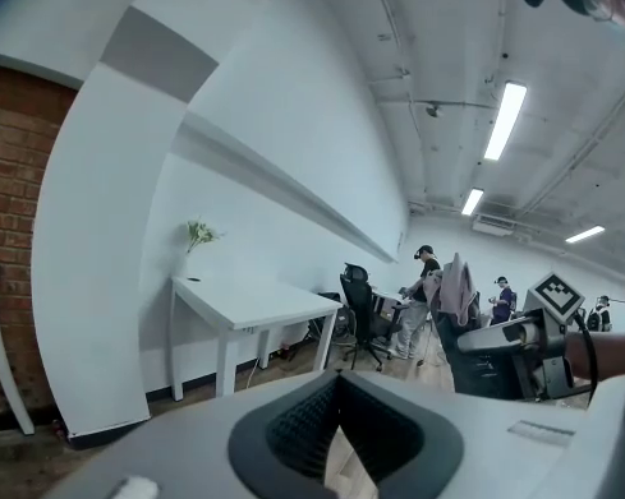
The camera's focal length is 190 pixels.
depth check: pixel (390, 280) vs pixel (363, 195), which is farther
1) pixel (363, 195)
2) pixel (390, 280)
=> 2
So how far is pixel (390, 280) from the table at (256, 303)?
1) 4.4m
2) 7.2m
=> 1
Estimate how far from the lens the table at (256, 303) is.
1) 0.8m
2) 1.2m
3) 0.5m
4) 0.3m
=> 1
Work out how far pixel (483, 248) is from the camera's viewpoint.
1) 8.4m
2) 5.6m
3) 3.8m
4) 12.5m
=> 3
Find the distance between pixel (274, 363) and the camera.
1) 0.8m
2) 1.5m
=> 2
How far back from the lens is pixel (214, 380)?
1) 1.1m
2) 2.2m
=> 1
